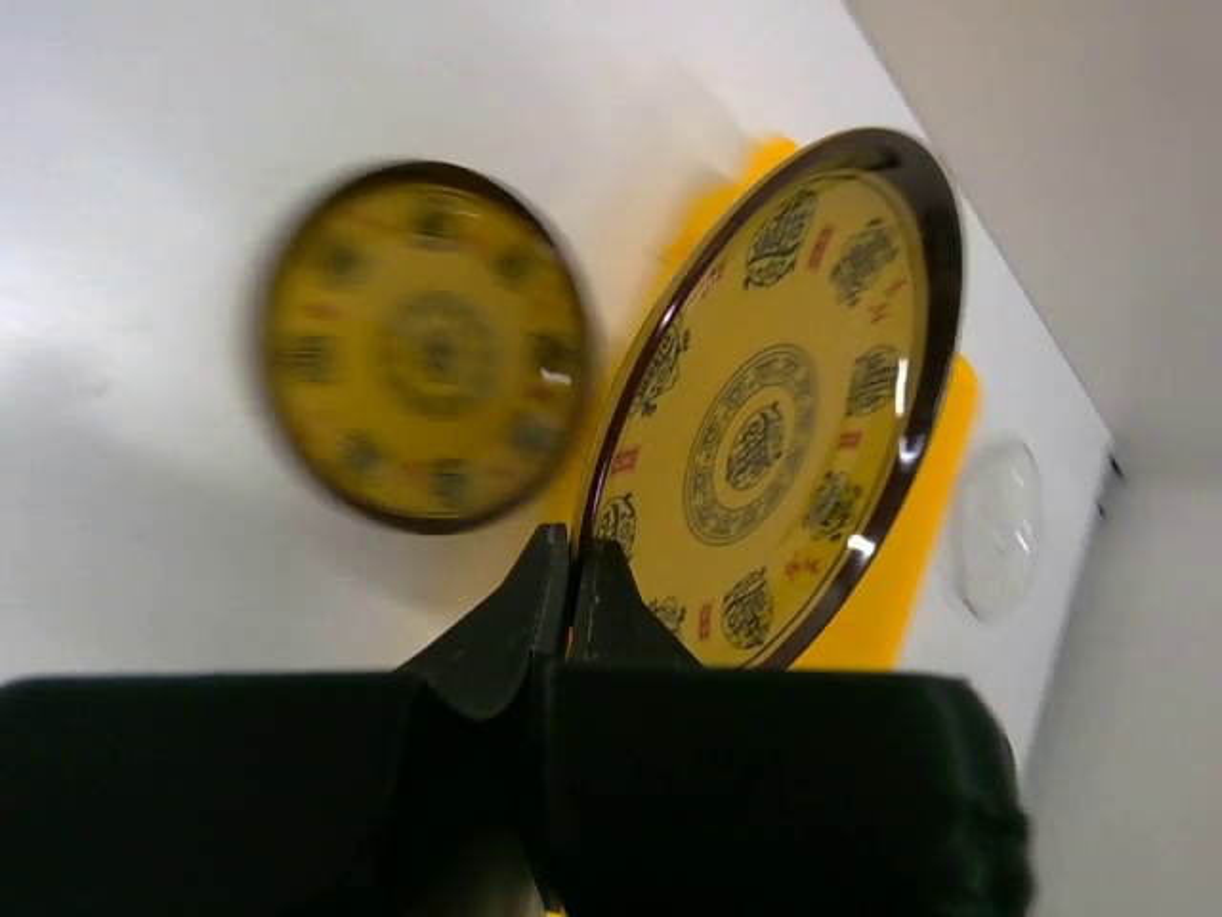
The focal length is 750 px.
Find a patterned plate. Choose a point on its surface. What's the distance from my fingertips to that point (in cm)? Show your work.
Where the fingertips would meet: at (580, 549), depth: about 14.9 cm
Patterned plate: at (426, 354), depth: about 31.4 cm
Forward = object depth - fingertip depth = 31.4 - 14.9 = 16.5 cm
Right of the fingertips: about -7.1 cm
Down from the fingertips: about -6.3 cm
Total distance = sqrt(forward^2 + right^2 + down^2) = sqrt(16.5^2 + (-7.1)^2 + (-6.3)^2) = 19.0 cm
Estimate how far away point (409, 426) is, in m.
0.31
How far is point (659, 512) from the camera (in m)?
0.17
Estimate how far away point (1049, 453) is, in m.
0.71
